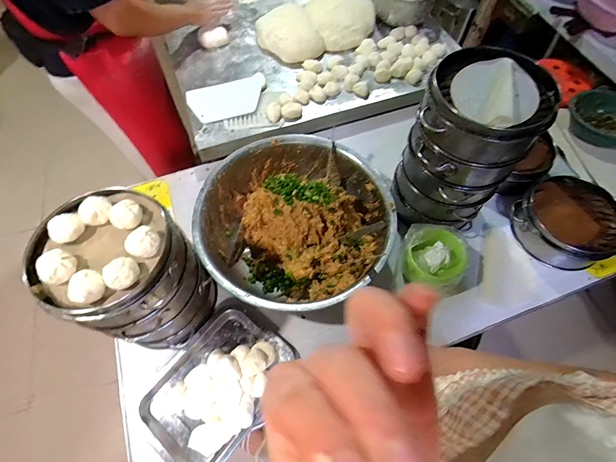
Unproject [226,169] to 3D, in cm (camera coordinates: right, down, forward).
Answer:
(-16.9, -12.8, 69.6)

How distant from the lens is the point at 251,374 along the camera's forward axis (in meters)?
0.585

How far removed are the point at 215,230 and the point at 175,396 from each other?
1.013ft

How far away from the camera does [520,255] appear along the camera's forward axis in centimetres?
69.0

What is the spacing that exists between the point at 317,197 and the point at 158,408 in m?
0.465

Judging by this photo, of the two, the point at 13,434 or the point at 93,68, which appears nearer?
the point at 93,68

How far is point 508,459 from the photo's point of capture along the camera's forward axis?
0.202 m

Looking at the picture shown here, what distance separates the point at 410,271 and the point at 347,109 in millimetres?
448

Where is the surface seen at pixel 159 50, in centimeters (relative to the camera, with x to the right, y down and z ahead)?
(-45.0, -54.6, 101.9)

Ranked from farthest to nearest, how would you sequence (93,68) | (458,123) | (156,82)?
1. (156,82)
2. (93,68)
3. (458,123)

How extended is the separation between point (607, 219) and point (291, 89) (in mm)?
740

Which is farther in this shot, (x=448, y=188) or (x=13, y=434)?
(x=13, y=434)

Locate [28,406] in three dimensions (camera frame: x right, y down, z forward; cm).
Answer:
(-102.2, 64.3, 123.0)

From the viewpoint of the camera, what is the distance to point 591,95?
0.985 m

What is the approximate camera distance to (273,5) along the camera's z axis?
41.26 inches

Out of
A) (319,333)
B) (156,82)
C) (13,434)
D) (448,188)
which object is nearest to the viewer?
(448,188)

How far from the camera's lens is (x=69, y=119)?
1881mm

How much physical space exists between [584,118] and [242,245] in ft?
3.587

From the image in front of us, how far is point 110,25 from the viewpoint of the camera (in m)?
0.742

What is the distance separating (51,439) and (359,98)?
5.207 ft

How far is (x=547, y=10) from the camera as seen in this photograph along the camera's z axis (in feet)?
3.425

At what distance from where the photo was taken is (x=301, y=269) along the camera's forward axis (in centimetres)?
64.7

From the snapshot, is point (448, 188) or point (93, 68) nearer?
point (448, 188)
